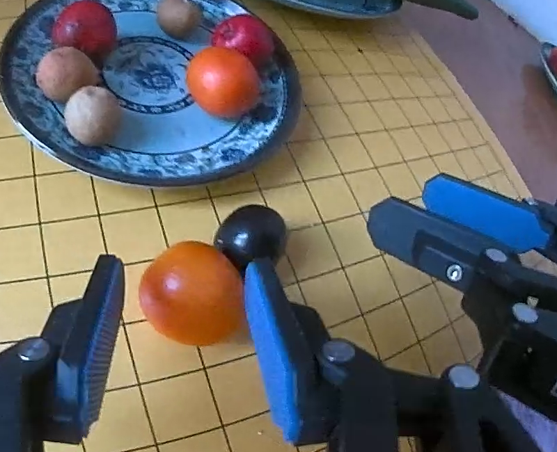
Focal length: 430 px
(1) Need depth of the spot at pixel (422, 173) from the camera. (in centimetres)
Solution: 23.5
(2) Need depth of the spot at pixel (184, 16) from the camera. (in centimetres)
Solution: 19.7
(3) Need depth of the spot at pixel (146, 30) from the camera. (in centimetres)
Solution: 20.6
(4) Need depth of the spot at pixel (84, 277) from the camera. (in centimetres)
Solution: 14.2
